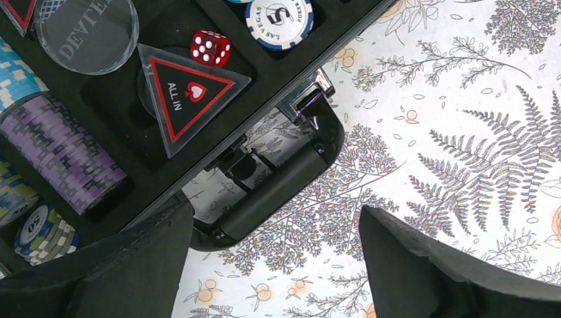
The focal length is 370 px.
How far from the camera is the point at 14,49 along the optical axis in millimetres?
220

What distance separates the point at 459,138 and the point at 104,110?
0.827 feet

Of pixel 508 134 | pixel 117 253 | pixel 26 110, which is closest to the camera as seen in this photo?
pixel 117 253

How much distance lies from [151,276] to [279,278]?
19.8 cm

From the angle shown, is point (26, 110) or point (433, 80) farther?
point (433, 80)

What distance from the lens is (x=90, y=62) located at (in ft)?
0.712

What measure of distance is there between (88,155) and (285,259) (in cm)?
16.1

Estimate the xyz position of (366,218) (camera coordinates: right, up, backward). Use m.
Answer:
(0.032, -0.023, -0.139)

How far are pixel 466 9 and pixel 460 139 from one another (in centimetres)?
9.5

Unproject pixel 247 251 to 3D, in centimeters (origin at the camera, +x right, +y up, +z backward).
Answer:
(-2.6, -7.3, -29.0)

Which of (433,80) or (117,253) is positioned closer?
(117,253)

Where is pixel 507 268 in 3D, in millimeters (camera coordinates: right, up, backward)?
(182, -88, -292)

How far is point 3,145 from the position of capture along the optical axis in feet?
0.744

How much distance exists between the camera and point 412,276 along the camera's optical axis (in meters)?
0.089

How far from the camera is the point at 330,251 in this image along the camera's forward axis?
291mm

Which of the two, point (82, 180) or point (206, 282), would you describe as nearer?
point (82, 180)

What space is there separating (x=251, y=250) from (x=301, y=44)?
16.0 centimetres

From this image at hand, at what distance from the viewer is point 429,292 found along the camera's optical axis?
0.079 m

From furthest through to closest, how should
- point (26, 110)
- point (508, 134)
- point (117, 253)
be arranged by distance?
point (508, 134), point (26, 110), point (117, 253)

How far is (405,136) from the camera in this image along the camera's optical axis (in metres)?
0.281

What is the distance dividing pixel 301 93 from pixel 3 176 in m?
0.191

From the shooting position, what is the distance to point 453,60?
0.274 meters

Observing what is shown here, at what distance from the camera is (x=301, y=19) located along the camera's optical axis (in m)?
0.223
